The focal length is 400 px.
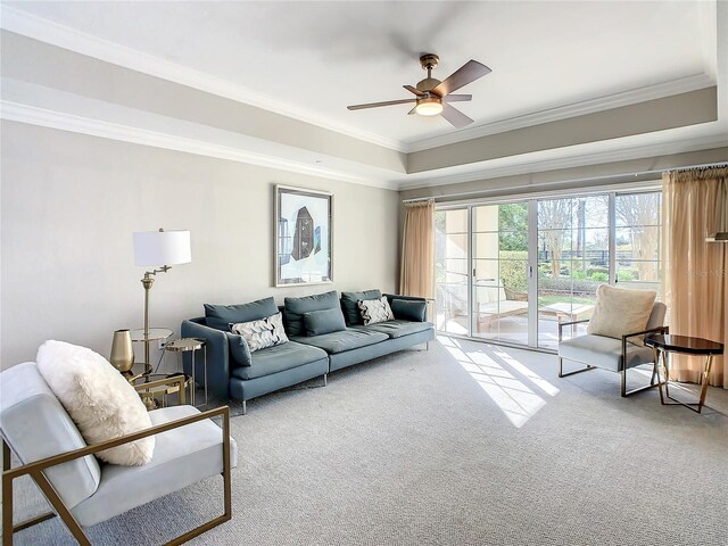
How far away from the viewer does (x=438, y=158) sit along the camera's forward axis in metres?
5.11

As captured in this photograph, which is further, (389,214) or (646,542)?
(389,214)

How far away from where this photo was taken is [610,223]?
4.63 m

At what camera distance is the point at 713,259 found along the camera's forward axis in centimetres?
387

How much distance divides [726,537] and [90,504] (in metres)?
2.85

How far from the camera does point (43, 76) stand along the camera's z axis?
101 inches

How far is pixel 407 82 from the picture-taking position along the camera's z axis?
3.42 meters

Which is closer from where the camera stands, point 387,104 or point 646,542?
point 646,542

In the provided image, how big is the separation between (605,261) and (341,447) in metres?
3.81

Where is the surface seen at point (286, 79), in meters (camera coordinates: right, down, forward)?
(-0.65, -1.62, 3.31)

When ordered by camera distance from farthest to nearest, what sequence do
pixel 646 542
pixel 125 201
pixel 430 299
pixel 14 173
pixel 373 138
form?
pixel 430 299, pixel 373 138, pixel 125 201, pixel 14 173, pixel 646 542

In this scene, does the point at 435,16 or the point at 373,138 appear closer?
the point at 435,16

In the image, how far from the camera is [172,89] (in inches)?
122

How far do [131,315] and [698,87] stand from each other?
5.36m

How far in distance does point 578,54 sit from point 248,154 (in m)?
3.22

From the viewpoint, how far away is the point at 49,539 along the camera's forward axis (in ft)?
6.17

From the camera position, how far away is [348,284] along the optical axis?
18.8 ft

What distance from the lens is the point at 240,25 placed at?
255cm

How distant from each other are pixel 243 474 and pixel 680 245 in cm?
451

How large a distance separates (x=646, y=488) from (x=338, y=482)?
1758 mm

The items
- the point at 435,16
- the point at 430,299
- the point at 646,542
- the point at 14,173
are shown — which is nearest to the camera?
the point at 646,542

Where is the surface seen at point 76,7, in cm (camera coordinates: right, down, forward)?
(-171, -158, 236)

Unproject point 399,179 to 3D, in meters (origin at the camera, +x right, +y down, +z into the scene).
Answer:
(0.54, -1.40, 5.93)
